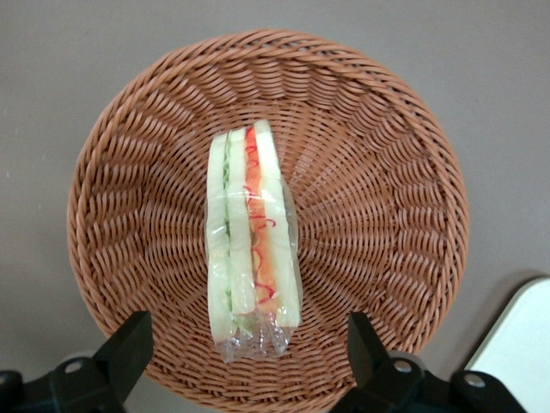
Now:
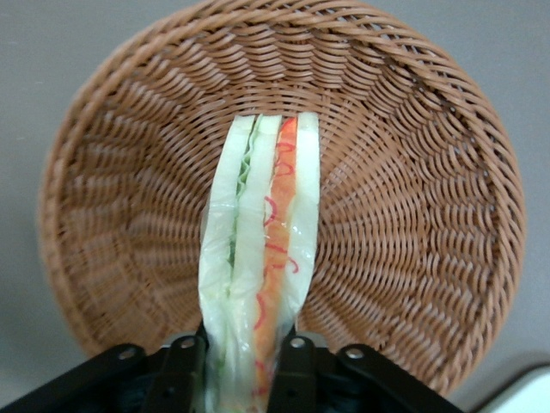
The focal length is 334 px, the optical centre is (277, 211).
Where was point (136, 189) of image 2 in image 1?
[142, 223]
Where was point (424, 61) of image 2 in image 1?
[338, 59]
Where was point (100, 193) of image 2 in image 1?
[114, 232]
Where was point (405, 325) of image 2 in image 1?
[395, 276]
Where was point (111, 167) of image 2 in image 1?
[118, 208]
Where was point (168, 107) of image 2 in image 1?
[151, 149]
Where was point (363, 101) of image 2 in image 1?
[306, 101]
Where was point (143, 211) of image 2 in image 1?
[153, 239]
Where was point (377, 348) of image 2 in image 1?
[378, 303]
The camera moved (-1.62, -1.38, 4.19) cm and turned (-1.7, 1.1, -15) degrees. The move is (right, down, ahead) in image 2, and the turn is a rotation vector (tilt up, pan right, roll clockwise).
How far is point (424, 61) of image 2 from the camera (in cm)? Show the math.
Match in image 1: (338, 59)
Lens distortion: small
With the camera's turn undone = (338, 59) rotated by (1.7, -1.1, 15) degrees = (371, 68)
Disparity in x = 371 - 424 = -53 px
Pixels from centre = 371 - 277 = 94 px
Depth = (focal length × move right - pixels from centre × move ahead) / disparity = (334 × (-1.62) - 94 × 4.19) / (-53) = (-541.08 - 393.86) / (-53) = -934.94 / (-53) = 17.6 cm
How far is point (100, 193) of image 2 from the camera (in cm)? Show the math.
Match in image 1: (114, 232)
Lens distortion: small
With the camera's turn undone = (114, 232) rotated by (1.7, -1.1, 15) degrees = (107, 178)
Disparity in y = 178 - 193 = -15 px
Pixels from centre = 178 - 211 = -33 px
Depth = (focal length × move down - pixels from centre × move ahead) / disparity = (334 × (-1.38) - (-33) × 4.19) / (-15) = (-460.92 - (-138.27)) / (-15) = -322.65 / (-15) = 21.5 cm
